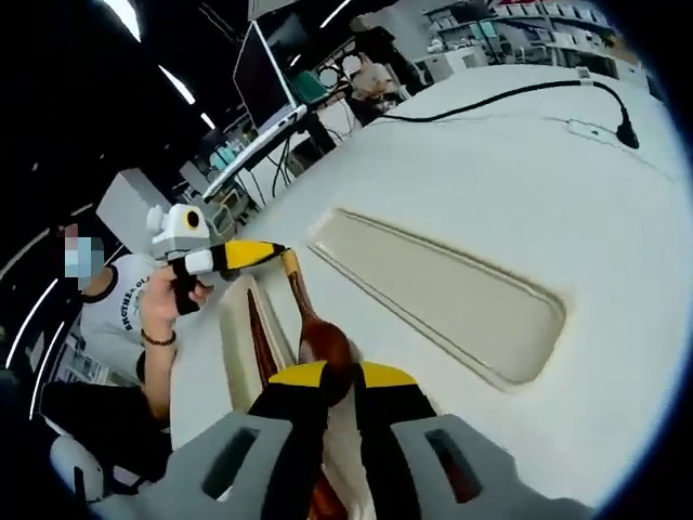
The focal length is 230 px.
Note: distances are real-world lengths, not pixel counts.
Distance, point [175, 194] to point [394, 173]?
560.2 cm
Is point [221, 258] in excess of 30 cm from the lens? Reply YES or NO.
NO
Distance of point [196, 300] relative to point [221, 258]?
9.0 cm
